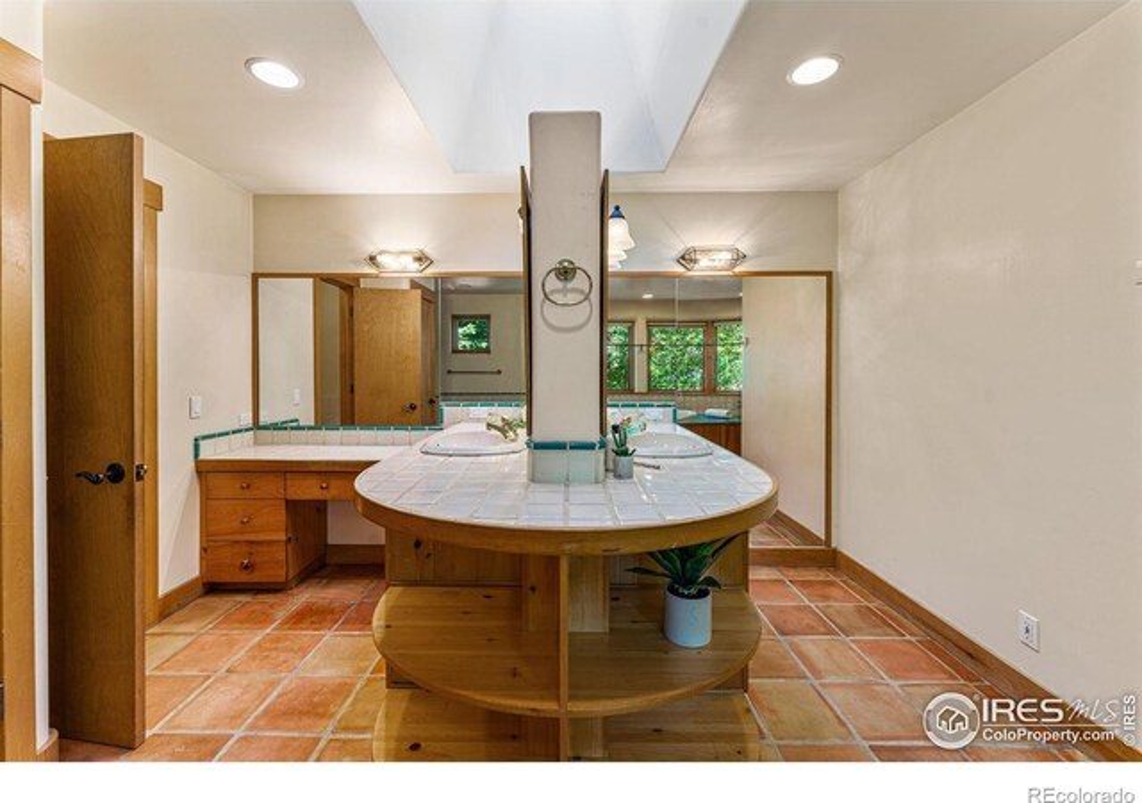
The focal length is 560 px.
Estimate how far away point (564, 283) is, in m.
1.774
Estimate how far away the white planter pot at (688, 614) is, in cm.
162.9
